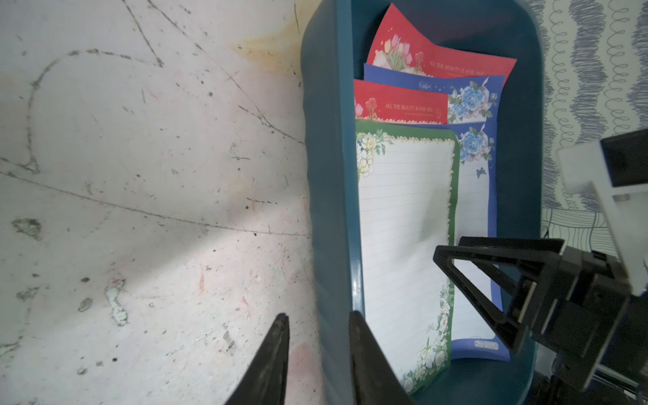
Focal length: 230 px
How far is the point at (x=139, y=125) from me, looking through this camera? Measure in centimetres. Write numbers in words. twelve centimetres
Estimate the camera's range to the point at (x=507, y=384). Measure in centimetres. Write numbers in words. twenty-four centimetres
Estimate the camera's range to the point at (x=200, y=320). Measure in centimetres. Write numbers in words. fourteen centimetres
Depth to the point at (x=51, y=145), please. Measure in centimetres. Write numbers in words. ten centimetres
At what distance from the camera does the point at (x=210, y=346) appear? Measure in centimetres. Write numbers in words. fourteen centimetres
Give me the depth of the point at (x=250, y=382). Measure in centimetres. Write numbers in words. six centimetres
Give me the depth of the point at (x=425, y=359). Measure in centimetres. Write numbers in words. twenty-four centimetres
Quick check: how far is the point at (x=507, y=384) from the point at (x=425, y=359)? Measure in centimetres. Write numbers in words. eight centimetres
